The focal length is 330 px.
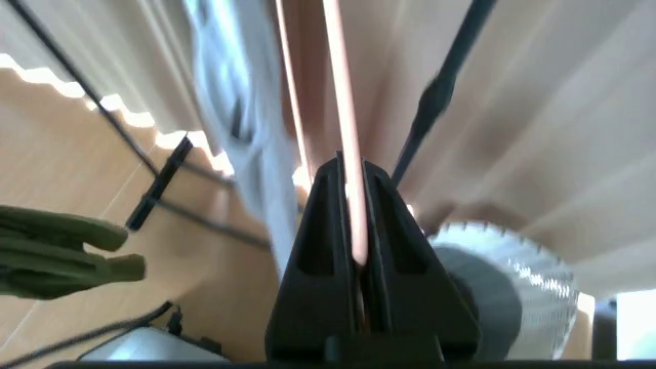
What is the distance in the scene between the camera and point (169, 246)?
1073mm

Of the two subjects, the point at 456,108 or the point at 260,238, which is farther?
the point at 260,238

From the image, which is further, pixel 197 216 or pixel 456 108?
pixel 197 216

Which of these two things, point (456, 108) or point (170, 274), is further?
point (170, 274)

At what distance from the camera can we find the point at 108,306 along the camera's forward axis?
99.6cm

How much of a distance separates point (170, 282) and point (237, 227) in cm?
25.9

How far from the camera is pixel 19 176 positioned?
1.14 metres

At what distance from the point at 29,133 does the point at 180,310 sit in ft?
2.88

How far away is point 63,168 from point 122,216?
29.8 cm

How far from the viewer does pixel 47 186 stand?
1133 millimetres

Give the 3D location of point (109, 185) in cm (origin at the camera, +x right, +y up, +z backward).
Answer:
(-74.4, 0.1, -114.5)

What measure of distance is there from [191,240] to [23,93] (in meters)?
0.91

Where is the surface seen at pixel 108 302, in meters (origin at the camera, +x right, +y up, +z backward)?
(-0.655, -0.355, -1.001)

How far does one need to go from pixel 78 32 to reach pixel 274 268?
2.688 feet

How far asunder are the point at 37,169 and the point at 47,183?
0.07 metres

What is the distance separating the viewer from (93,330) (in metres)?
0.97

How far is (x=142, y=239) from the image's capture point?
3.536 feet

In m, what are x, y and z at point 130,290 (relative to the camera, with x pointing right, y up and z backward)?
(-0.596, -0.323, -1.018)

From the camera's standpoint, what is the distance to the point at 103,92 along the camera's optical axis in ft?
3.51

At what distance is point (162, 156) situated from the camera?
1196 millimetres

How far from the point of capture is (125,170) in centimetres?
116.7
